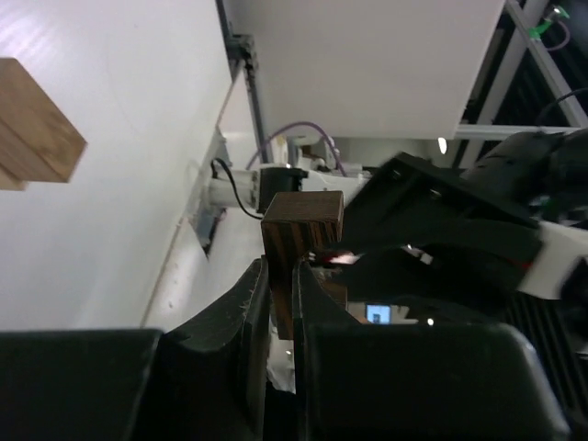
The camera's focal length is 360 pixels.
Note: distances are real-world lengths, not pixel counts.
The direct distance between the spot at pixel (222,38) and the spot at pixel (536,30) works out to 122.3 centimeters.
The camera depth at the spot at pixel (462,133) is 109.9 centimeters.
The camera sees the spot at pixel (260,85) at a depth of 95.7 centimeters.
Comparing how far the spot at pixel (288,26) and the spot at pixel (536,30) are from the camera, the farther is the spot at pixel (536,30).
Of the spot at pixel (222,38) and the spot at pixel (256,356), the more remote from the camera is the spot at pixel (222,38).
